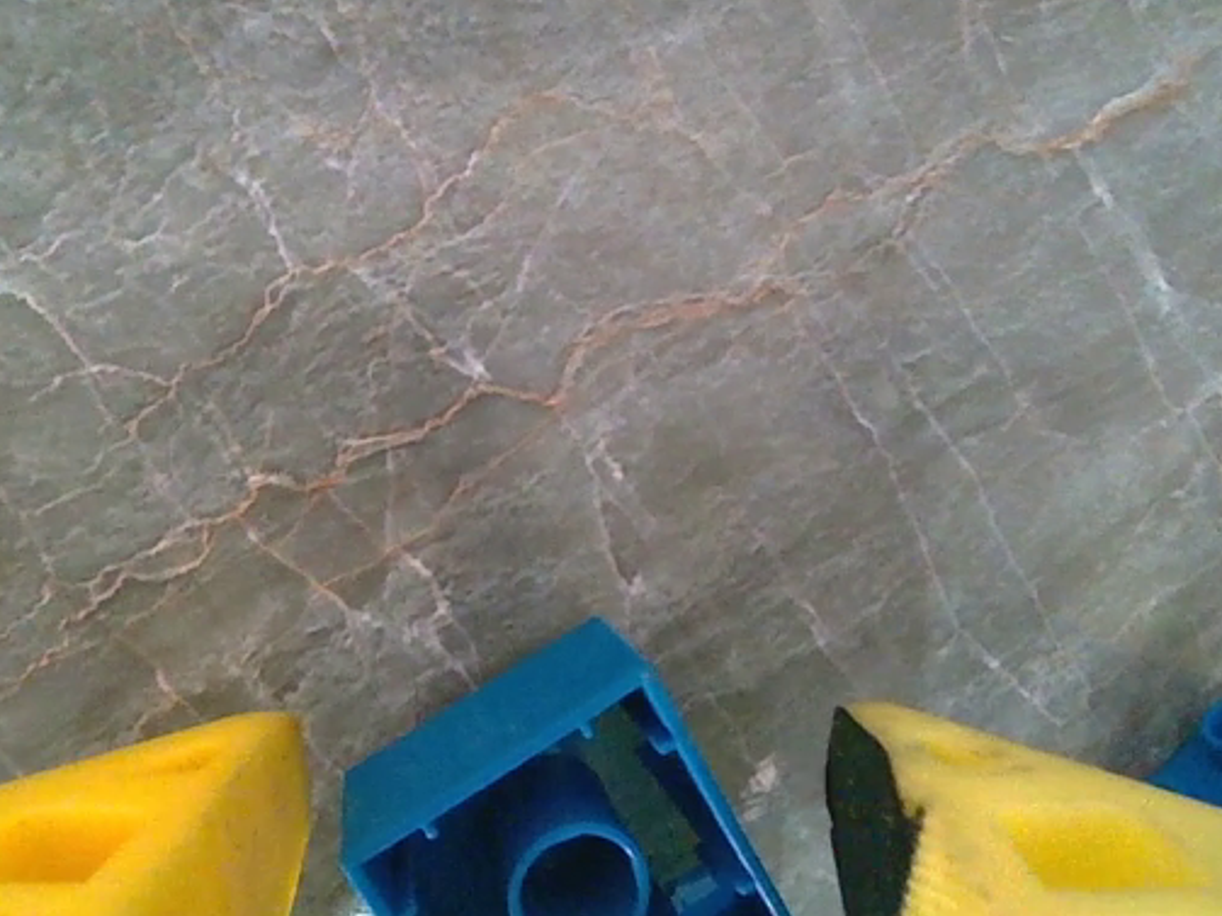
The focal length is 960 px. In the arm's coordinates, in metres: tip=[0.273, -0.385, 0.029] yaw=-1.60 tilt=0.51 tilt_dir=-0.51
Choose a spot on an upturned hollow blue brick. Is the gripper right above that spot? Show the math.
Upturned hollow blue brick: at (513, 803)
Going straight down, the gripper lands at: (561, 756)
Error right in the picture ≈ -0.006 m
Error up in the picture ≈ -0.003 m
Picture right, in the arm's axes = (cos(yaw), sin(yaw)) = (cos(-1.60), sin(-1.60)) = (-0.029, -1.000)
Picture up, in the arm's axes = (-sin(yaw), cos(yaw)) = (1.000, -0.029)
Move = error right * picture right + error up * picture up = -0.006 * (-0.029, -1.000) + (-0.003) * (1.000, -0.029) = (-0.003, 0.006) m
New position = tip + move = (0.273, -0.385) + (-0.003, 0.006) = (0.270, -0.379) m
Distance to move = sqrt((-0.003)^2 + 0.006^2) = 0.007 m
Lined up (within 0.02 m)? 0.007 < 0.02, so yes
